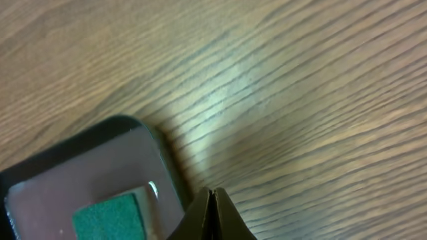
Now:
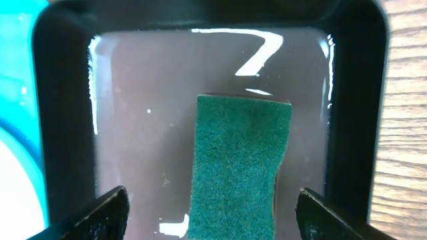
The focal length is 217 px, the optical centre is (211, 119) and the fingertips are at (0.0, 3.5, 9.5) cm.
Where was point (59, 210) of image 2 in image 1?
out of view
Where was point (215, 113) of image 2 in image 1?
[86, 222]
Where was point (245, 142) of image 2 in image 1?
[114, 232]
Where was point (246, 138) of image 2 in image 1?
[114, 228]
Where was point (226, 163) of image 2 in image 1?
out of view
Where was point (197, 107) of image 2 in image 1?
[74, 222]
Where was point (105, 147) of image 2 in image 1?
out of view
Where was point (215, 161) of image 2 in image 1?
out of view
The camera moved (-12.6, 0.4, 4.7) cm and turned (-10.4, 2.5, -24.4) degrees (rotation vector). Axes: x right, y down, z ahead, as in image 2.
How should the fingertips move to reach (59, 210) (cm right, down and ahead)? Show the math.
In image 1: out of view, so can't triangulate
Depth: about 13.9 cm
Right of the camera: about -9.9 cm
Down from the camera: about 5.9 cm
Offset = (right, down, depth) - fingertips = (-9.9, 5.9, 13.9) - (0.0, 3.5, 9.5) = (-9.9, 2.4, 4.4) cm
Would the fingertips close on that exact spot? no
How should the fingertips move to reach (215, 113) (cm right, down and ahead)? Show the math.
In image 1: (86, 222)
Lens distortion: small
With the camera's turn undone = (86, 222) rotated by (10.4, -2.5, 24.4) degrees = (56, 120)
Shift in x = 56 - 215 = -159 px
Pixels from centre = 56 - 211 = -155 px
Depth = (focal length * move right - pixels from centre * move ahead) / shift = (217 * (-12.6) - (-155) * 4.7) / (-159) = (-2734.2 - (-728.5)) / (-159) = -2005.7 / (-159) = 12.6 cm
Right of the camera = (x - centre x) * depth / focal length = (215 - 211) * 12.6 / 217 = 0.2 cm
Down from the camera = (y - centre y) * depth / focal length = (113 - 119) * 12.6 / 217 = -0.3 cm
Offset = (right, down, depth) - fingertips = (0.2, -0.3, 12.6) - (0.0, 3.5, 9.5) = (0.2, -3.8, 3.1) cm
Would the fingertips close on that exact spot? no
